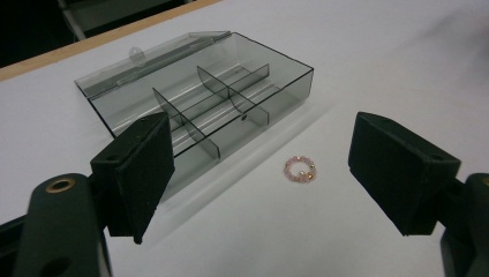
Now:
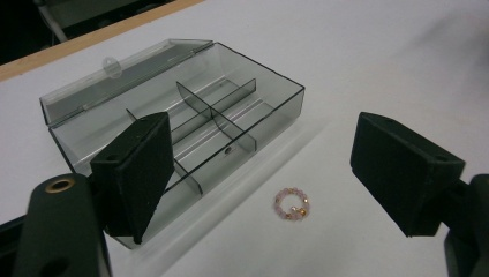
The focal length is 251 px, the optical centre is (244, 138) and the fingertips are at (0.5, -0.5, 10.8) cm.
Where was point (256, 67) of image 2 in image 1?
[270, 53]
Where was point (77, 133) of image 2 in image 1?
[111, 108]
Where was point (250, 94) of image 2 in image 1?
[263, 79]
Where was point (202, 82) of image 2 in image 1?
[219, 69]
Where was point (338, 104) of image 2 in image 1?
[345, 89]
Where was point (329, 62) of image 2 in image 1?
[337, 53]
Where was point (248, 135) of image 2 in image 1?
[260, 108]
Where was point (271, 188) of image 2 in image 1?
[281, 157]
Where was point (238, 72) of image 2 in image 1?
[253, 60]
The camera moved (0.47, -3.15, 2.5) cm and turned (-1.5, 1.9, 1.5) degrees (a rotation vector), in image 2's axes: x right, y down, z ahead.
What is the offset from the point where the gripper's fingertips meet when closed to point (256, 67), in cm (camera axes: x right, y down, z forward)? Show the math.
Same point in image 1: (270, 53)
Lens distortion: small
Corrected for the turn = (270, 53) rotated by (1.5, -1.9, -1.5) degrees = (259, 45)
Parallax in y = 45 - 67 = -22 px
Pixels from centre = 45 - 138 = -93 px
Depth = (focal length × move down - pixels from centre × move ahead) / parallax = (251 × (-3.15) - (-93) × 2.5) / (-22) = (-790.65 - (-232.5)) / (-22) = -558.15 / (-22) = 25.4 cm
Right of the camera = (x - centre x) × depth / focal length = (256 - 244) × 25.4 / 251 = 1.2 cm
Down from the camera = (y - centre y) × depth / focal length = (67 - 138) × 25.4 / 251 = -7.2 cm
From the fingertips = (right, down, depth) - fingertips = (1.2, -7.2, 25.4) - (0.5, -0.5, 10.8) = (0.7, -6.7, 14.6) cm
Would closing now pinch that exact spot? no
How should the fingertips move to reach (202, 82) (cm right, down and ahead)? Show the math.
Same point in image 1: (219, 69)
Lens distortion: small
Corrected for the turn = (219, 69) rotated by (1.5, -1.9, -1.5) degrees = (208, 62)
Parallax in y = 62 - 82 = -20 px
Pixels from centre = 62 - 138 = -76 px
Depth = (focal length × move down - pixels from centre × move ahead) / parallax = (251 × (-3.15) - (-76) × 2.5) / (-20) = (-790.65 - (-190)) / (-20) = -600.65 / (-20) = 30.0 cm
Right of the camera = (x - centre x) × depth / focal length = (202 - 244) × 30.0 / 251 = -5.0 cm
Down from the camera = (y - centre y) × depth / focal length = (82 - 138) × 30.0 / 251 = -6.7 cm
From the fingertips = (right, down, depth) - fingertips = (-5.0, -6.7, 30.0) - (0.5, -0.5, 10.8) = (-5.5, -6.2, 19.2) cm
Would closing now pinch that exact spot? no
